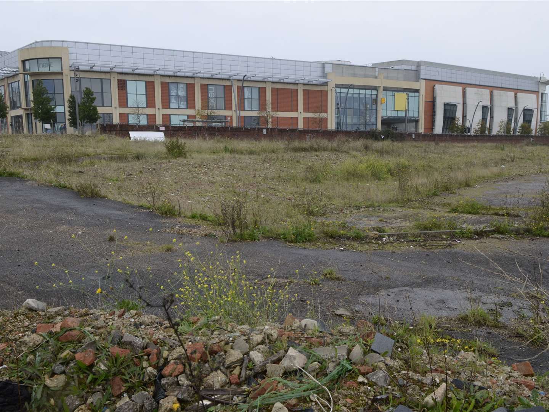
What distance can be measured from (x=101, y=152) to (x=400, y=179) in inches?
593

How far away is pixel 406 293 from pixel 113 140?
24376 millimetres

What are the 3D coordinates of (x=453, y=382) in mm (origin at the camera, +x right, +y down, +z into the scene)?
(1305, 1291, 3253)

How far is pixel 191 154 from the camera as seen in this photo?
23.1 m

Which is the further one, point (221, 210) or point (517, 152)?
point (517, 152)

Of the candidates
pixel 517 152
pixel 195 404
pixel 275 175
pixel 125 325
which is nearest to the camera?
pixel 195 404

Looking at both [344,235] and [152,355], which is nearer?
[152,355]

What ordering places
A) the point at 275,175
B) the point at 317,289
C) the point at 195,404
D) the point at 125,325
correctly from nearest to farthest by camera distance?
the point at 195,404 < the point at 125,325 < the point at 317,289 < the point at 275,175

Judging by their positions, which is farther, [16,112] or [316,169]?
[16,112]

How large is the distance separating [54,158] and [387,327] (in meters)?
19.3

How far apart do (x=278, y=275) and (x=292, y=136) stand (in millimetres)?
30709

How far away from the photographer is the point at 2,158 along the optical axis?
667 inches

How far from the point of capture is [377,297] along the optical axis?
600cm

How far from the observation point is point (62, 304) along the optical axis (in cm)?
527

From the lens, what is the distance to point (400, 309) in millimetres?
5502

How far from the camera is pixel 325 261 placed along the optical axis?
770 centimetres

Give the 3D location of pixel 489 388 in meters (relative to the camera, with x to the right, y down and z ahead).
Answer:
(1.55, 1.31, 3.21)

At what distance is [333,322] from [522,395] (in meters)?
2.07

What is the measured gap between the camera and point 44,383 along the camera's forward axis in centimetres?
320

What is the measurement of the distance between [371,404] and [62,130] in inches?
2209

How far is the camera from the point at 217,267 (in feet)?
20.9

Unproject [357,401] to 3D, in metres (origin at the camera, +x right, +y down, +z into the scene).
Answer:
(0.57, 1.35, 3.08)

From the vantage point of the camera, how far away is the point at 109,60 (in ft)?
179
